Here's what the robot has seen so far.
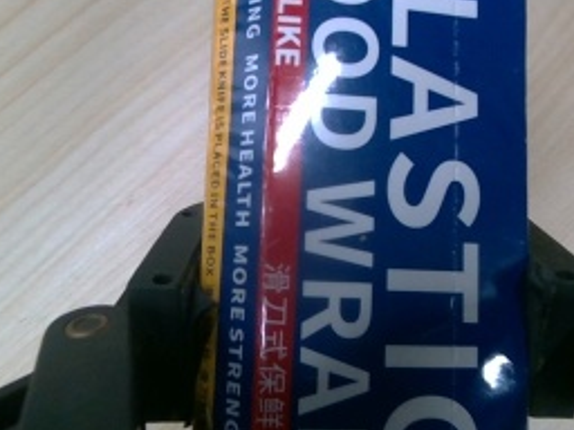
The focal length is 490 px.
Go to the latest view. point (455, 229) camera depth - 7.7 cm
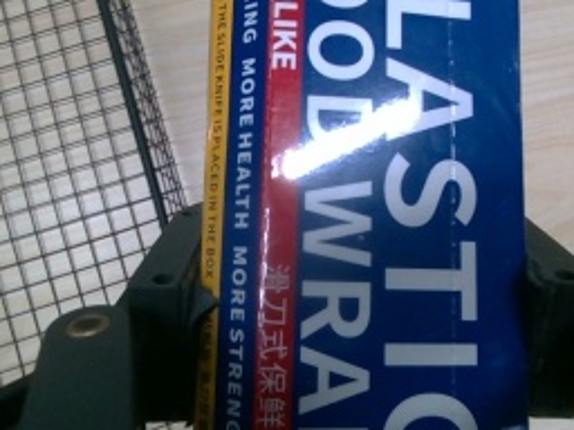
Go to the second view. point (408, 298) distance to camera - 7.5 cm
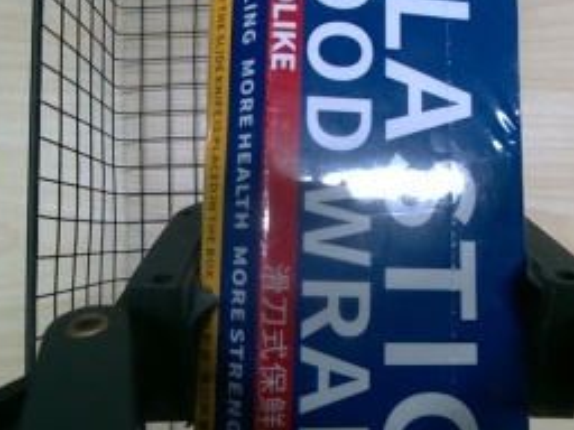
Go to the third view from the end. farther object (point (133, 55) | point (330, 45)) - point (133, 55)
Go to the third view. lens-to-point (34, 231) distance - 16.2 cm
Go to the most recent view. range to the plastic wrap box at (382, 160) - 7.7 cm
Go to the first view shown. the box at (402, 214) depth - 7.6 cm
